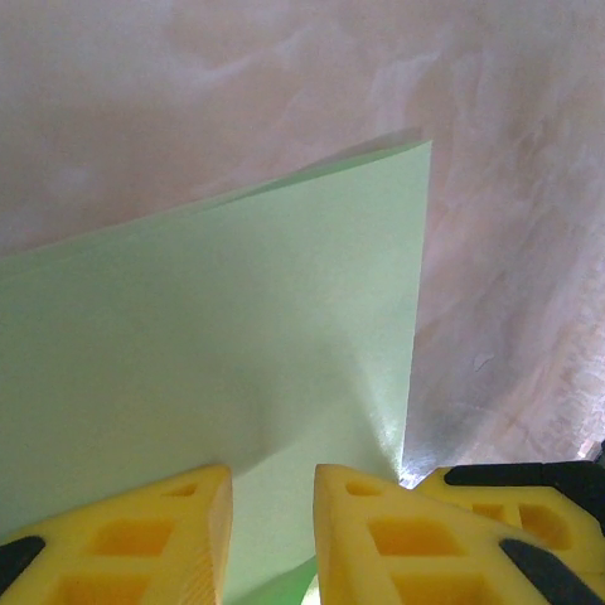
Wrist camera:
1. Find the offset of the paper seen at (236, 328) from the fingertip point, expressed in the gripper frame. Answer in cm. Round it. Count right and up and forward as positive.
-1, 3, 0
